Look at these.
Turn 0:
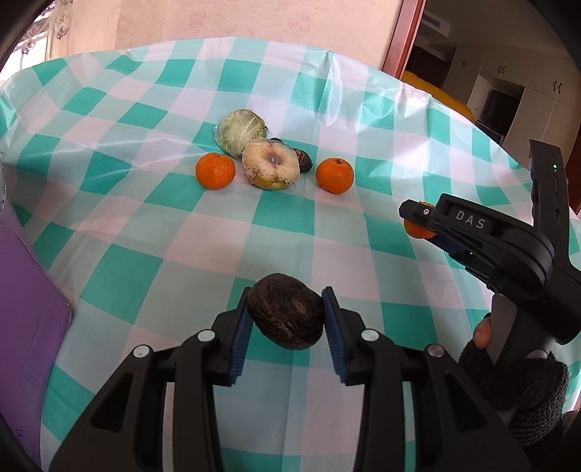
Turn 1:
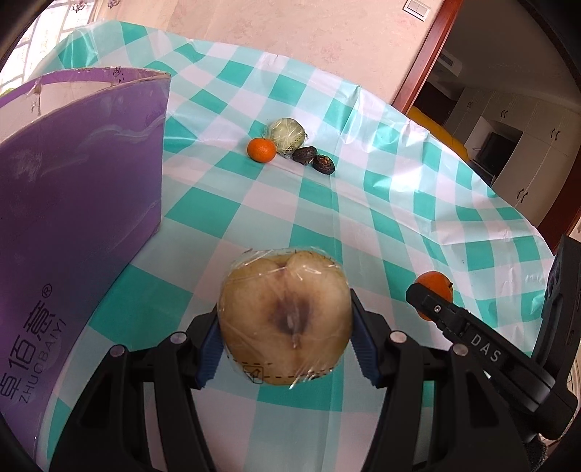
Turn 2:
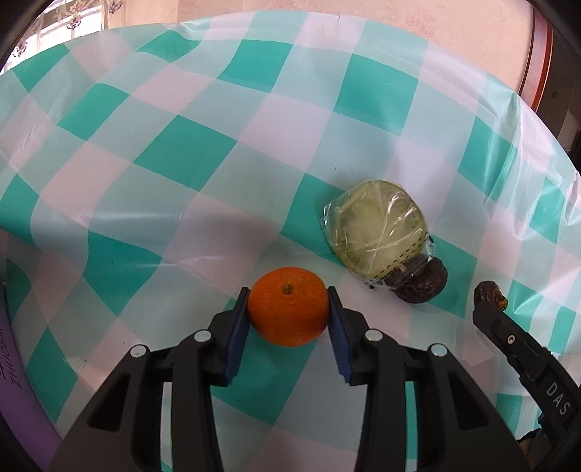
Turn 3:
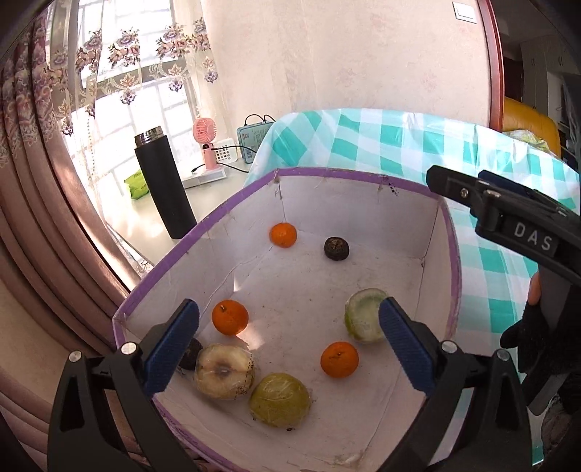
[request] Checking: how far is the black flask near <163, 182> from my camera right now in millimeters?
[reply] 340 mm
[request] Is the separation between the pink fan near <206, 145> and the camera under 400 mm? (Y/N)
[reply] N
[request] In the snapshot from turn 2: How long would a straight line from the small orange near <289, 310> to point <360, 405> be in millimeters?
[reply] 72 mm
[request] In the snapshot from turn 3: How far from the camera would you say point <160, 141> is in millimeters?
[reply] 305 mm
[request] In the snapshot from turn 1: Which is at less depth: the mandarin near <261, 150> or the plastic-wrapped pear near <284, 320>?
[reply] the plastic-wrapped pear
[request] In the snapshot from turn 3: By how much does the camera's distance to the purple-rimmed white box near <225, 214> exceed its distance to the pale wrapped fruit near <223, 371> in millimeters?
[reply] 87 mm
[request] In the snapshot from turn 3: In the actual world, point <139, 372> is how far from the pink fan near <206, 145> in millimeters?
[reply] 725 mm
